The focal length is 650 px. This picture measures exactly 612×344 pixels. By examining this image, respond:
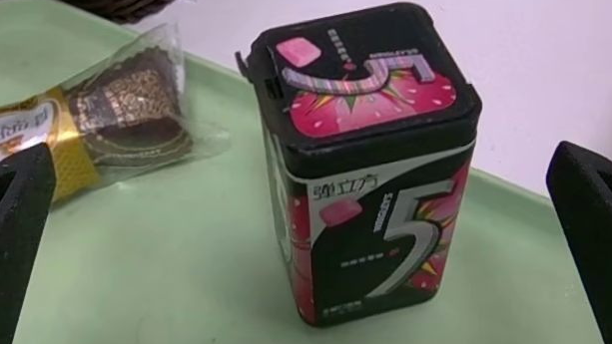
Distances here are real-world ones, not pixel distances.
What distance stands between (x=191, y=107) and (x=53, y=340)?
0.348 ft

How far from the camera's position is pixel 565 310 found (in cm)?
19.8

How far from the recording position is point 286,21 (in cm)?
29.6

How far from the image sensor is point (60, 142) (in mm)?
200

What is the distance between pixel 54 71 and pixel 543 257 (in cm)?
20.6

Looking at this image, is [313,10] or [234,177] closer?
[234,177]

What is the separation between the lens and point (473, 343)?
190mm

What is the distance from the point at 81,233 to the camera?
217 millimetres

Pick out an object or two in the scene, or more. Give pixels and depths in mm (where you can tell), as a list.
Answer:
- wrapped chocolate pack [12,144]
- black gum tin [365,163]: 135 mm

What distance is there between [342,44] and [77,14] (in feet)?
0.571

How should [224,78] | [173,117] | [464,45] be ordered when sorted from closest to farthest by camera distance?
[173,117] → [224,78] → [464,45]

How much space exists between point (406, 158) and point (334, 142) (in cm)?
1.6

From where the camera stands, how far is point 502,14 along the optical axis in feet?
0.958

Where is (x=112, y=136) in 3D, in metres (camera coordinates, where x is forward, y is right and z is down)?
(0.209, -0.064, -0.012)

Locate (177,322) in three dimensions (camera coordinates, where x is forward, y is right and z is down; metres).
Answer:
(0.195, -0.040, 0.046)

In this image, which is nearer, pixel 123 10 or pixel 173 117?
pixel 173 117

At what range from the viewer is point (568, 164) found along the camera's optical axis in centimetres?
12.5

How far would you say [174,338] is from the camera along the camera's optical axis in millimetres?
191
